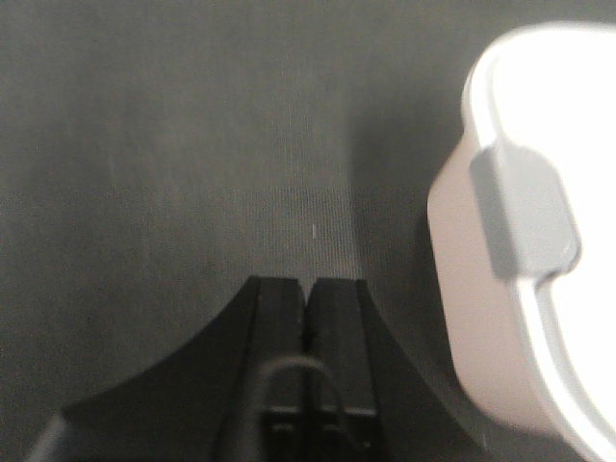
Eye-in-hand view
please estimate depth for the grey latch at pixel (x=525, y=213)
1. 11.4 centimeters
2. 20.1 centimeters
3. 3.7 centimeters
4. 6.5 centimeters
2
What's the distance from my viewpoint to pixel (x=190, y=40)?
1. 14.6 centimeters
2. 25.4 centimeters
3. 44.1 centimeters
3
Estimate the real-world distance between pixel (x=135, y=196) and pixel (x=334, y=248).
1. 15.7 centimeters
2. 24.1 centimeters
1
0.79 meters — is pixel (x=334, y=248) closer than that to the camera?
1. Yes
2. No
1
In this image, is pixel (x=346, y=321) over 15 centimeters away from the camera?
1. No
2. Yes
1
